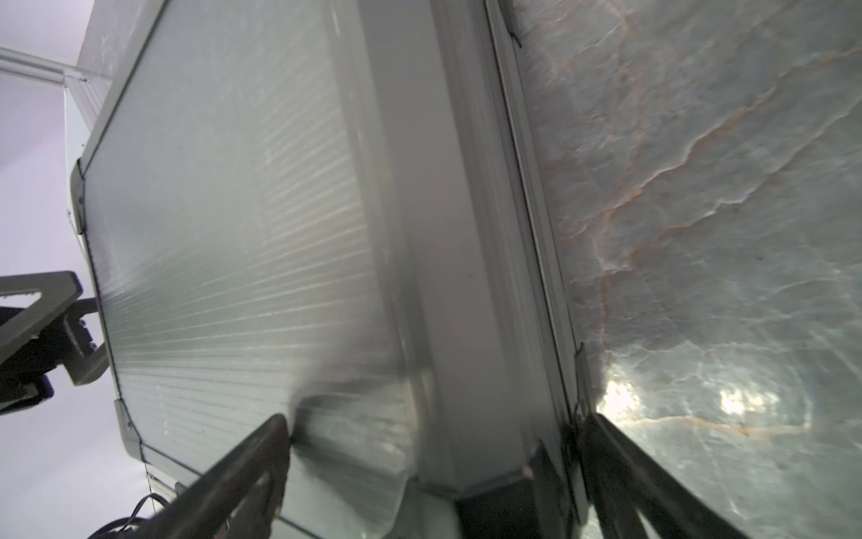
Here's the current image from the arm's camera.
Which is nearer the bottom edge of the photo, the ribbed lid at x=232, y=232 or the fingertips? the fingertips
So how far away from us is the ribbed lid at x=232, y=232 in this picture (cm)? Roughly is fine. 10 cm
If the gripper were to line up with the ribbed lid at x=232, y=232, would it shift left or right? left
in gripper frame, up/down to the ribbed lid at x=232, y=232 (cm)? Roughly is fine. up by 5 cm
